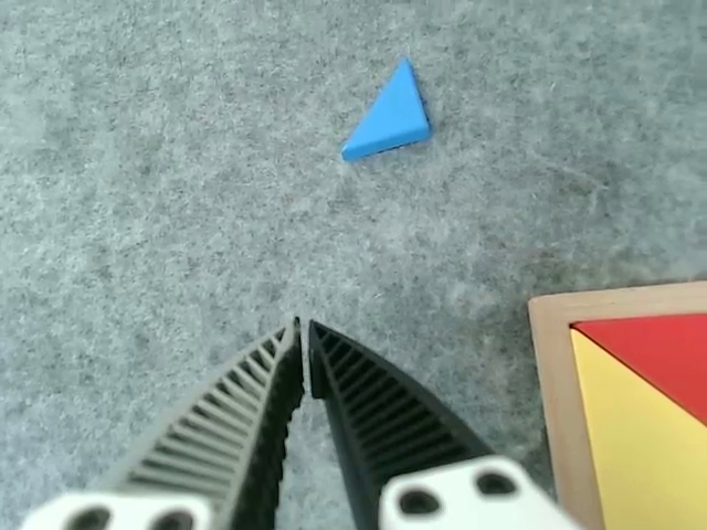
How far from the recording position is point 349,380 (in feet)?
0.35

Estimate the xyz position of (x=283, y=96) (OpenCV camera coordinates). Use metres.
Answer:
(-0.027, -0.068, 0.199)

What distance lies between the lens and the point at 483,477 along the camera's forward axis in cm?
7.3

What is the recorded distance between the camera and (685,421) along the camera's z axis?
13.9 centimetres

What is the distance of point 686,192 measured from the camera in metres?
0.16

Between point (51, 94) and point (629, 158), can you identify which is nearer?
point (629, 158)

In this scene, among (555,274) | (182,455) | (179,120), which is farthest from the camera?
(179,120)

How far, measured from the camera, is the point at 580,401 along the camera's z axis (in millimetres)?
148

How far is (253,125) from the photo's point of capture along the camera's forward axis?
0.652 ft

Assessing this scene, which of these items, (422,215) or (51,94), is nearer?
(422,215)

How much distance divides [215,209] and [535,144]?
11.9cm

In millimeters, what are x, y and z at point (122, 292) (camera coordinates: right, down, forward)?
(-87, 9, 191)

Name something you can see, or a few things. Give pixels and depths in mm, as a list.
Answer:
- blue triangle (389, 116): 185 mm
- tray (549, 377): 152 mm

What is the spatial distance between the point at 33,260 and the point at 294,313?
0.11 meters

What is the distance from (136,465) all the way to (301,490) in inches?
3.69

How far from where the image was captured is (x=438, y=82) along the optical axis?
18.7 cm

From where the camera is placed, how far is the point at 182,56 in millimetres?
213

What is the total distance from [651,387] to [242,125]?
16.8cm
